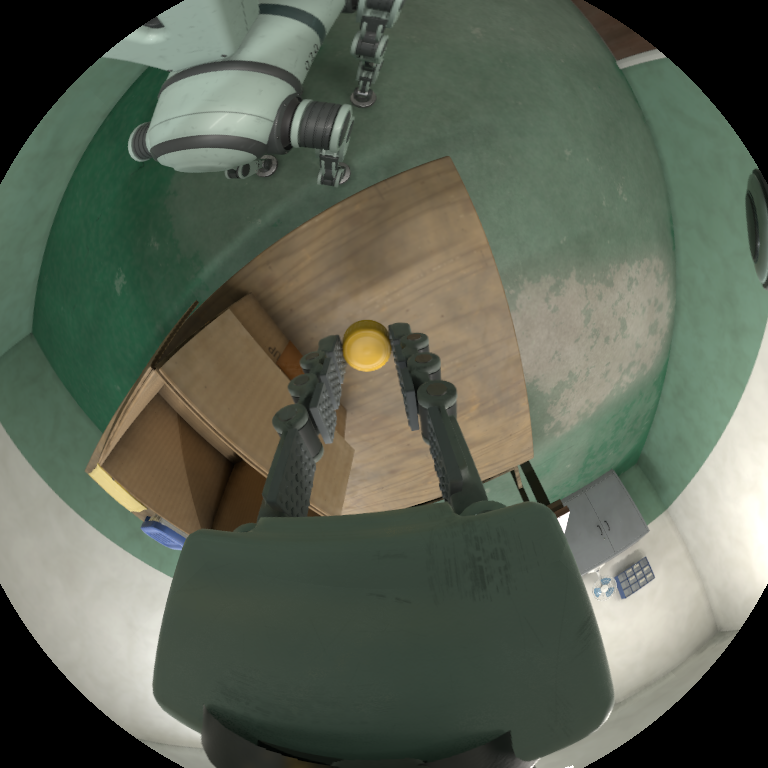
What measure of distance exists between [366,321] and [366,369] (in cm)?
3.0

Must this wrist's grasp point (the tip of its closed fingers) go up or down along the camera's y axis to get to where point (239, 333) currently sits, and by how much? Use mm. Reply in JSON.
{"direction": "up", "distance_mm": 25}

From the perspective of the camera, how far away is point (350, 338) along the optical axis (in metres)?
0.152

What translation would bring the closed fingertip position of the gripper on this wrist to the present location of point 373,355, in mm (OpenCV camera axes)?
(3, -3, 11)

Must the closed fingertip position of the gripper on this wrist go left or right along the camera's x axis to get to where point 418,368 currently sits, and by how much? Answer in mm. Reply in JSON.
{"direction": "right", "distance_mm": 24}

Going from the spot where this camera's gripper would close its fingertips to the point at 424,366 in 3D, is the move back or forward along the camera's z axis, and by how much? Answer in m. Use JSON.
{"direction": "back", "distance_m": 0.040}

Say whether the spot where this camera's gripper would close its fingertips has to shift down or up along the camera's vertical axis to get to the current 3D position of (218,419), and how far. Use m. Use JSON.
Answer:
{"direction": "down", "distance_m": 0.036}

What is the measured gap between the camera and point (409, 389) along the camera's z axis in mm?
99

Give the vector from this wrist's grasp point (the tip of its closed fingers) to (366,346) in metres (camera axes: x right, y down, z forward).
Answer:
(-0.001, -0.008, 0.007)

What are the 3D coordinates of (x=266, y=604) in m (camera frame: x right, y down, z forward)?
(-0.020, 0.037, 0.029)

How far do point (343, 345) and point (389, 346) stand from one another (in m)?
0.028

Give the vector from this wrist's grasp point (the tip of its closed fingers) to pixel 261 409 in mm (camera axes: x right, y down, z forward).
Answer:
(-79, 33, 27)

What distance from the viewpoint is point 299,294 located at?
250 mm

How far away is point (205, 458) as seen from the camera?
340mm

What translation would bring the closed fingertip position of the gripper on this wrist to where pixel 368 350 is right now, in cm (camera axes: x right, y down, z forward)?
(0.1, -0.6, 0.8)

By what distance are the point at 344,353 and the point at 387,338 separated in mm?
28

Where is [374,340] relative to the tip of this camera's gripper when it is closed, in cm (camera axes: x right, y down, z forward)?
(0.4, -1.2, 0.5)

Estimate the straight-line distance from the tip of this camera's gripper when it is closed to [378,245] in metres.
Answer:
0.144

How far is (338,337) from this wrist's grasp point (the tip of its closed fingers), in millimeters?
25

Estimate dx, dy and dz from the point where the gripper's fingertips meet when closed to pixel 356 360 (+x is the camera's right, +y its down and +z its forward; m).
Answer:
(-0.007, 0.000, 0.012)
